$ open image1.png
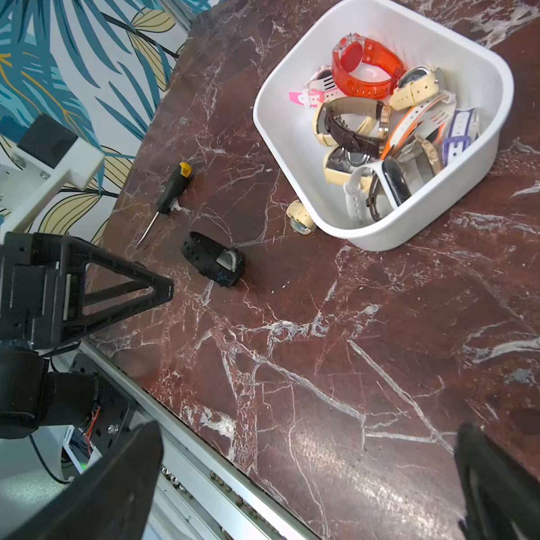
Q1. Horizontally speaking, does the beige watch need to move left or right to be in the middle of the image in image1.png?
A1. left

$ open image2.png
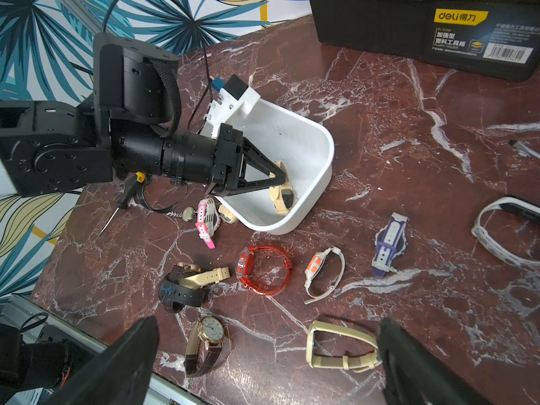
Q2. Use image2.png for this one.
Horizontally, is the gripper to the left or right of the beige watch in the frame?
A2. left

